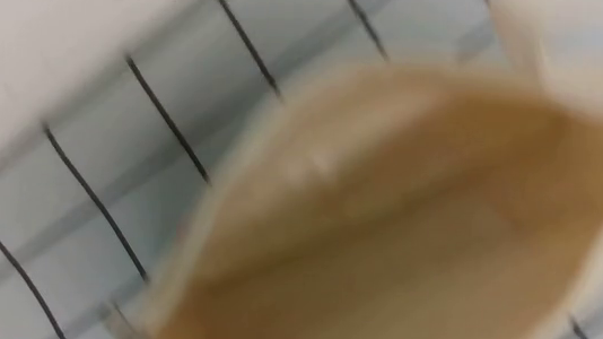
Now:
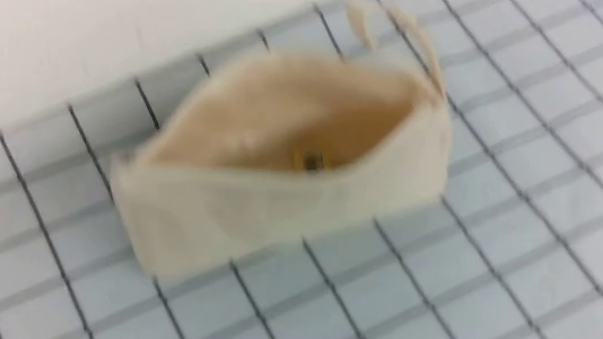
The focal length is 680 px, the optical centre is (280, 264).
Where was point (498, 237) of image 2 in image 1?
out of view
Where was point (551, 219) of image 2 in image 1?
out of view
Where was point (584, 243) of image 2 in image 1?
out of view
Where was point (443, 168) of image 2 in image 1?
out of view
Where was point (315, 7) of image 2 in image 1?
out of view
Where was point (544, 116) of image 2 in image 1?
out of view
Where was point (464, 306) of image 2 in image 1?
out of view
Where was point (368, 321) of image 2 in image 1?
out of view
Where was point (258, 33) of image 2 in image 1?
out of view
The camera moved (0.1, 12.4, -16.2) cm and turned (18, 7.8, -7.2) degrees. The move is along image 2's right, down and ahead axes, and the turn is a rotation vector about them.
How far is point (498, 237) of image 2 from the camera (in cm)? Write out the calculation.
In image 1: out of view, so can't triangulate
Estimated depth ≈ 45.5 cm
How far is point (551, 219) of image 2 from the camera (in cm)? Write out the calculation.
In image 1: out of view, so can't triangulate
Estimated depth ≈ 46.0 cm
